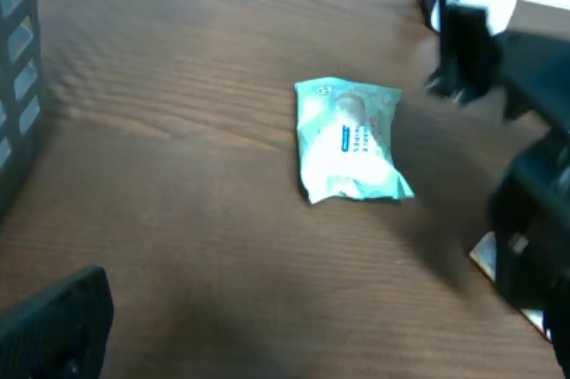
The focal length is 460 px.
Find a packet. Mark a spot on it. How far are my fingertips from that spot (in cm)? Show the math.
Where the fingertips would meet: pixel (321, 294), depth ≈ 9.5 cm
Packet: pixel (346, 110), depth ≈ 31.7 cm
Forward = object depth − fingertip depth = 31.7 − 9.5 = 22.2 cm
Right of the fingertips ≈ 1.5 cm
Down from the fingertips ≈ -4.9 cm
Straight-line distance = √(forward² + right² + down²) = √(22.2² + 1.5² + (-4.9)²) = 22.8 cm
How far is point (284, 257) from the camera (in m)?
0.261
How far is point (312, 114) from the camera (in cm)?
32.5
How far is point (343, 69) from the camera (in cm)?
40.9
